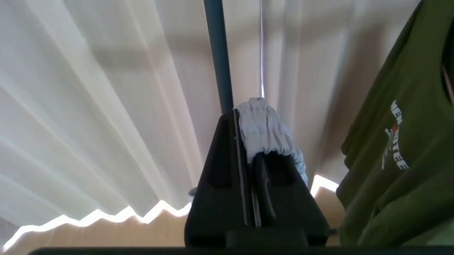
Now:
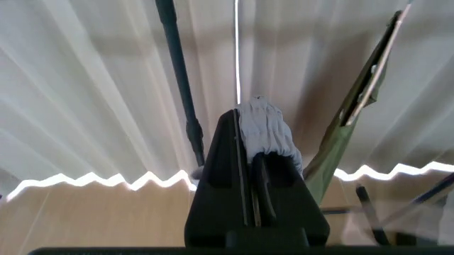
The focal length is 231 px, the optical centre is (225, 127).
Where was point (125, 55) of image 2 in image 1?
[133, 68]
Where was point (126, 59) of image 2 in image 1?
[134, 72]
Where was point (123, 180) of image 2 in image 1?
[133, 214]
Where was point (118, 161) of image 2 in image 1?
[128, 193]
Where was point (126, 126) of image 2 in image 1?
[136, 152]
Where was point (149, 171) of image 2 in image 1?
[161, 200]
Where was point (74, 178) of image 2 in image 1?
[79, 219]
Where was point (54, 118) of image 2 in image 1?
[53, 152]
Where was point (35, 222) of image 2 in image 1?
out of view
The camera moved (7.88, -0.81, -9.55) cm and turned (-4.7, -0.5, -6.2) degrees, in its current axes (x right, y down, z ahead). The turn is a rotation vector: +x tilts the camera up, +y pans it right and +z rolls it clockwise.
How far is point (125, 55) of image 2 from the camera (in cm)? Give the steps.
In image 1: (133, 68)
Lens distortion: small
Corrected for the turn = (133, 68) rotated by (4.7, 0.5, 6.2) degrees = (141, 38)
Shift in y = 38 - 55 = -17 px
Pixels from centre = 38 - 127 = -89 px
Depth = (focal length * move down - pixels from centre * move ahead) / shift = (231 * (-0.81) - (-89) * (-9.55)) / (-17) = (-187.11 - 849.95) / (-17) = -1037.06 / (-17) = 61.0 cm
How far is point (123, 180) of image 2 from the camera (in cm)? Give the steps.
In image 1: (133, 214)
Lens distortion: small
Corrected for the turn = (133, 214) rotated by (4.7, 0.5, 6.2) degrees = (130, 183)
Shift in x = 130 - 123 = 7 px, too small to triangulate
Depth by eye ≈ 129.7 cm
